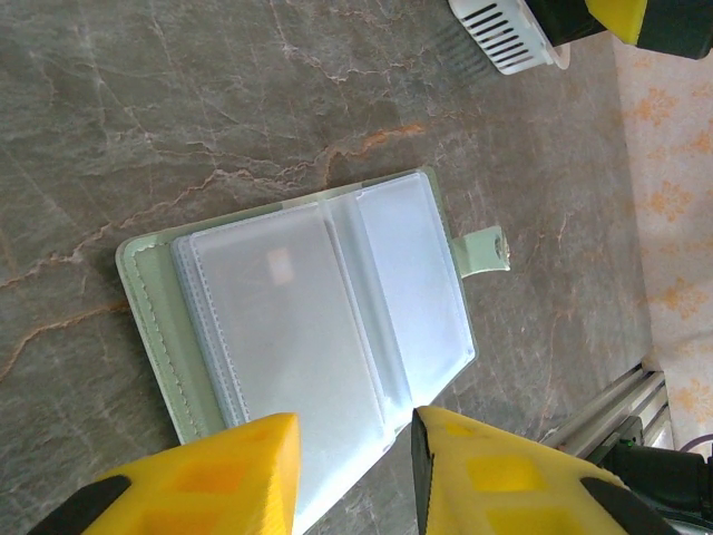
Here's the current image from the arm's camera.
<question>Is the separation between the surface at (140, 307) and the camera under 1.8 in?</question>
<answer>no</answer>
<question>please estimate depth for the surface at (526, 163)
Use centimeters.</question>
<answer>33 cm</answer>
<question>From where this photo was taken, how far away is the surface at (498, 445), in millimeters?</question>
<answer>72 mm</answer>
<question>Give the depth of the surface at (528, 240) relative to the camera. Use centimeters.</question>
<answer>32 cm</answer>
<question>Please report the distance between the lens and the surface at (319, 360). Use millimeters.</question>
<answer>144 mm</answer>
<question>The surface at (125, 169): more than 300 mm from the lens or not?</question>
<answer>no</answer>
